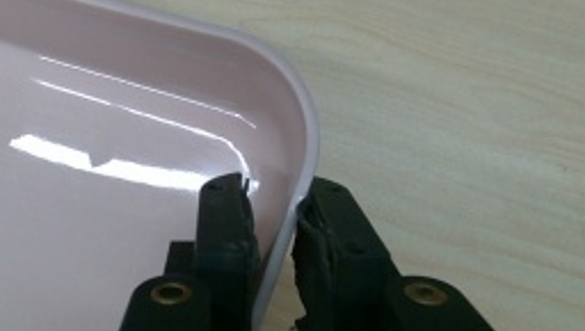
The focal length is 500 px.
In this picture, how far from the camera is the point at (71, 97) in centimetres?
17.4 cm.
Find out if the point at (423, 249) is farther than 50 cm from the camera
Yes or no?
No.
I need the actual distance from the point at (21, 313) to the point at (561, 128), not the on-screen one. Use centimetres.
21.4 cm.
Which is closer to the camera if you compare the point at (561, 128) and the point at (21, 313)?
The point at (21, 313).
How far does the camera sit from the point at (407, 160) in centimetres?
20.6 cm.
Depth to the point at (529, 131), please. Use centimetres.
20.8 cm.
What's the length of the vector from the point at (529, 131) to the point at (71, 97) in centimetres?
17.6 cm.
the depth at the point at (442, 23) in centimetres?
22.0 cm.
